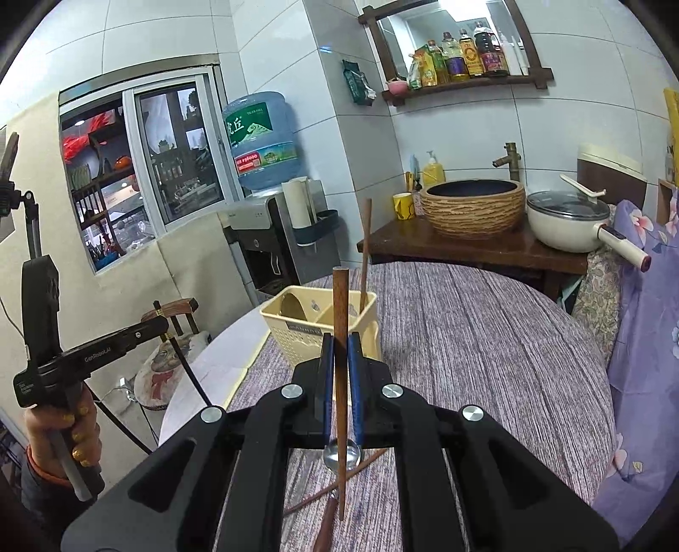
Question: In this image, which is closer: the metal spoon seen at column 331, row 458 or the brown wooden chopstick seen at column 340, row 297?
A: the metal spoon
B: the brown wooden chopstick
Answer: B

Question: Give me the depth of the cream plastic utensil caddy seen at column 306, row 336.
A: 13.9cm
B: 30.0cm
Answer: B

Question: Camera distance of the spot at column 540, row 400?
A: 11.5cm
B: 24.2cm
C: 50.9cm
Answer: B

Question: What's the camera's distance to the spot at column 182, row 236?
A: 92.8cm
B: 199.0cm
Answer: A

